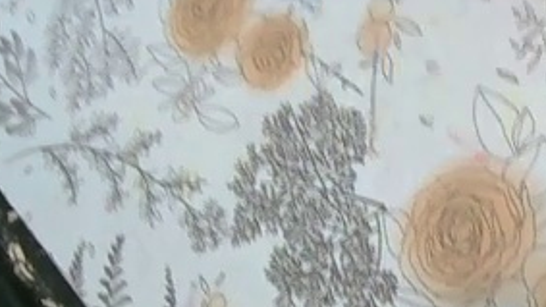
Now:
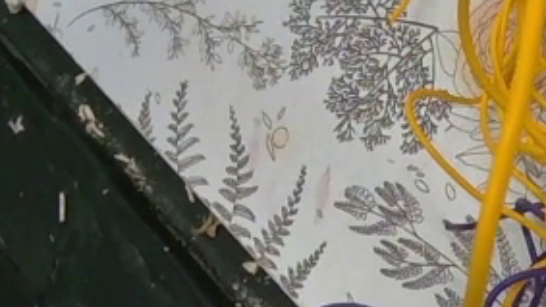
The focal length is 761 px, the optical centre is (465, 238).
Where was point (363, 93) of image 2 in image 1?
[305, 266]
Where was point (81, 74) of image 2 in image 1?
[14, 213]
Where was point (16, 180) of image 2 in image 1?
out of view
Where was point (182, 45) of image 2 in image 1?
[122, 197]
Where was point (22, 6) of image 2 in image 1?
out of view
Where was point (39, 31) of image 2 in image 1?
out of view
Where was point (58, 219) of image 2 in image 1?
out of view
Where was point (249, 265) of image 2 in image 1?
out of view
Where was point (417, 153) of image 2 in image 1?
out of view
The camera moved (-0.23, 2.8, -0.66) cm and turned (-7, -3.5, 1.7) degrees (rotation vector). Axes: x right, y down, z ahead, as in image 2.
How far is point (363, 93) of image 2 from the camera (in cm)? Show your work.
In image 1: (305, 266)
Lens distortion: small
Without the rotation = (305, 266) rotated by (7, 3.5, -1.7) degrees = (352, 177)
Parallax in y = 177 - 93 = 84 px
Pixels from centre = 177 - 238 = -61 px
Depth = (focal length * move down - pixels from centre * move ahead) / parallax = (761 * 2.8 - (-61) * (-0.66)) / 84 = (2130.8 - 40.26) / 84 = 2090.54 / 84 = 24.9 cm
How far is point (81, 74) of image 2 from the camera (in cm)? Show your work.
In image 1: (14, 213)
Lens distortion: too large to triangulate
Depth by eye: about 32.9 cm
